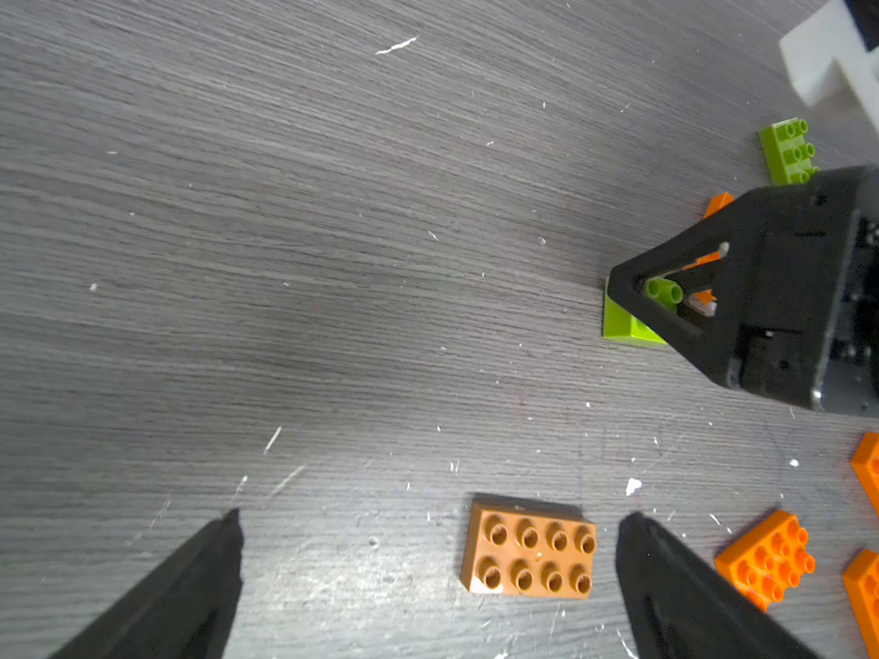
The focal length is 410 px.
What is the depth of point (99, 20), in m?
0.153
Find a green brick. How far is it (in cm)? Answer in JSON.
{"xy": [786, 149], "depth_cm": 28.2}
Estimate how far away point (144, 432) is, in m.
0.145
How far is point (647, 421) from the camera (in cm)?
22.6
